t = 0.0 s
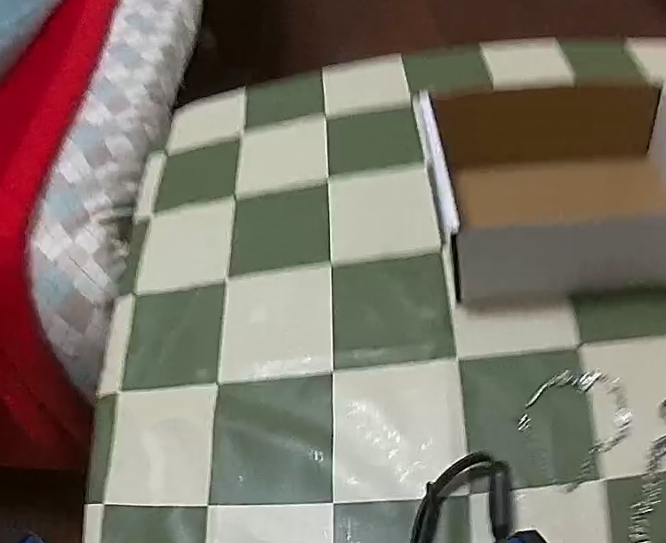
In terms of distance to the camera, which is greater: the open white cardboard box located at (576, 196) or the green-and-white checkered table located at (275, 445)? open white cardboard box
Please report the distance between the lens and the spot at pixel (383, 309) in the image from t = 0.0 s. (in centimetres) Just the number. 35
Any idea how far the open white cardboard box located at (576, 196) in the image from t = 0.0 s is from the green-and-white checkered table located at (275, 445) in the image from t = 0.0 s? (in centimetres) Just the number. 27
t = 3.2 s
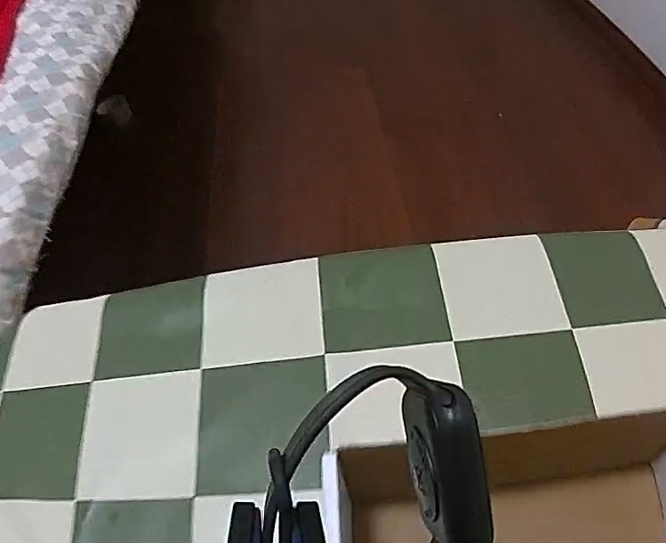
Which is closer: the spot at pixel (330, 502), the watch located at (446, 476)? watch located at (446, 476)
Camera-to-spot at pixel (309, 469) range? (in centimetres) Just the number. 28
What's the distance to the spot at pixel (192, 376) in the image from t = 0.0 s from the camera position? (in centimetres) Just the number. 35
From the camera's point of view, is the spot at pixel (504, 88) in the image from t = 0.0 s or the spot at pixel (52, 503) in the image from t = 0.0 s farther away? spot at pixel (52, 503) in the image from t = 0.0 s
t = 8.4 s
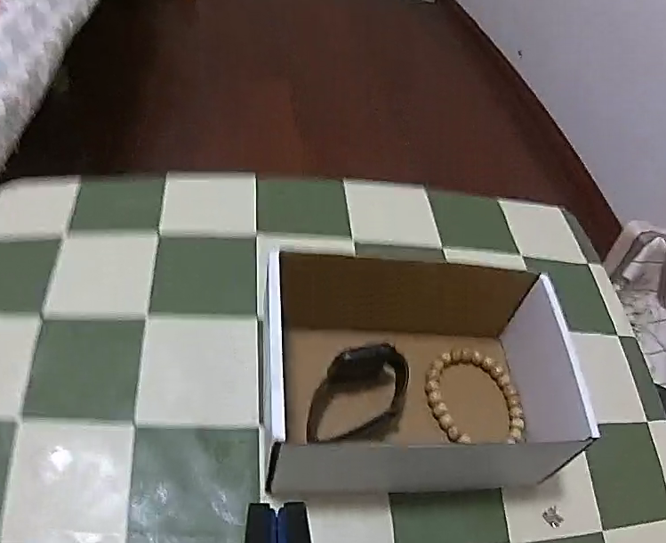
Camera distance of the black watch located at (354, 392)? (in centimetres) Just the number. 34
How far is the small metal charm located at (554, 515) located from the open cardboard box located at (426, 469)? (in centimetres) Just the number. 11
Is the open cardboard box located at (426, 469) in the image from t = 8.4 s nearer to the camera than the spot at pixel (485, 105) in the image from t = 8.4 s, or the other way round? open cardboard box located at (426, 469) in the image from t = 8.4 s
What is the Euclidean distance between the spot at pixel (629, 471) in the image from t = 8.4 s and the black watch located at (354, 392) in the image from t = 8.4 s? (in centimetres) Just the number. 22
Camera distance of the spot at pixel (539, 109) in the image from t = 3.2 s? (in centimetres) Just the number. 120
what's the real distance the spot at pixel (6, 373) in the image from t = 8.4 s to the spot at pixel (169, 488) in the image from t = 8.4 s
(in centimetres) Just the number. 14
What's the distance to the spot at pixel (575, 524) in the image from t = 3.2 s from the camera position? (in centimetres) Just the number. 24
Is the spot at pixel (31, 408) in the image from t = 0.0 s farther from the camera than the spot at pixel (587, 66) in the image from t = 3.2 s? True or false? false
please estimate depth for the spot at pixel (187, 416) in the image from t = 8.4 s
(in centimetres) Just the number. 31
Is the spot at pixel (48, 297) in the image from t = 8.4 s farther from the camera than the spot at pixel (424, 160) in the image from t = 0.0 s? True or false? false
